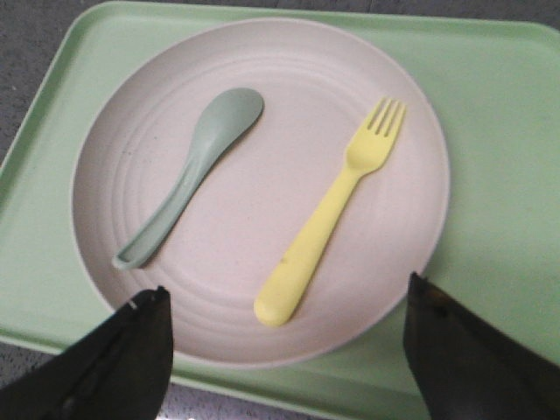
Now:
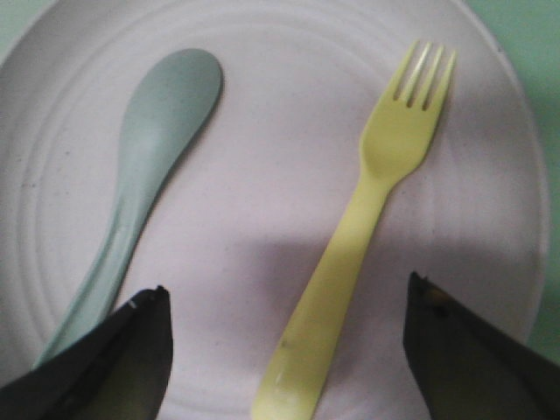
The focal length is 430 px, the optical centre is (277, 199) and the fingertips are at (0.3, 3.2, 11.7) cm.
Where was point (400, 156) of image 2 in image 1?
[368, 160]
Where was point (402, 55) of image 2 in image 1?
[374, 104]
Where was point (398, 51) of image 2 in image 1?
[373, 102]
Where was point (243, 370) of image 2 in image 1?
[252, 281]
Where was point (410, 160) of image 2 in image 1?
[374, 164]
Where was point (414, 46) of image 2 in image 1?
[381, 100]
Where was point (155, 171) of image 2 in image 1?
[212, 152]
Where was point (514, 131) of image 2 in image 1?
[435, 154]
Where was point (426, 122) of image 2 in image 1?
[386, 144]
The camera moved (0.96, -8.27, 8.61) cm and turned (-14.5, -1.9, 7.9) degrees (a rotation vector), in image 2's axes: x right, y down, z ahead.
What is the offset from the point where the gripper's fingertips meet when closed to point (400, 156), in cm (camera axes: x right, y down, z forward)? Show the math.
Same point in image 1: (368, 160)
Lens distortion: small
Without the rotation = (368, 160) rotated by (14.5, 1.9, -7.9) degrees = (375, 30)
Shift in y = 30 − 156 = -126 px
Pixels from centre = 30 − 199 = -169 px
Depth = (focal length × move down − pixels from centre × move ahead) ÷ shift = (430 × (-8.27) − (-169) × 8.61) ÷ (-126) = (-3556.1 − (-1455.09)) ÷ (-126) = -2101.01 ÷ (-126) = 16.7 cm
Right of the camera = (x − centre x) × depth ÷ focal length = (400 − 277) × 16.7 ÷ 430 = 4.8 cm
Down from the camera = (y − centre y) × depth ÷ focal length = (156 − 199) × 16.7 ÷ 430 = -1.7 cm
From the fingertips = (right, down, depth) − fingertips = (4.8, -1.7, 16.7) − (0.3, 3.2, 11.7) = (4.5, -4.9, 5.0) cm
Is that point where the fingertips would close? no
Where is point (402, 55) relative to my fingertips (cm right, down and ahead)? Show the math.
Same point in image 1: (374, 104)
Lens distortion: small
Without the rotation = (374, 104) rotated by (14.5, 1.9, -7.9) degrees = (376, -36)
Shift in y = -36 − 55 = -91 px
Pixels from centre = -36 − 199 = -235 px
Depth = (focal length × move down − pixels from centre × move ahead) ÷ shift = (430 × (-8.27) − (-235) × 8.61) ÷ (-91) = (-3556.1 − (-2023.35)) ÷ (-91) = -1532.75 ÷ (-91) = 16.8 cm
Right of the camera = (x − centre x) × depth ÷ focal length = (402 − 277) × 16.8 ÷ 430 = 4.9 cm
Down from the camera = (y − centre y) × depth ÷ focal length = (55 − 199) × 16.8 ÷ 430 = -5.6 cm
From the fingertips = (right, down, depth) − fingertips = (4.9, -5.6, 16.8) − (0.3, 3.2, 11.7) = (4.6, -8.8, 5.1) cm
Is that point where the fingertips would close? no
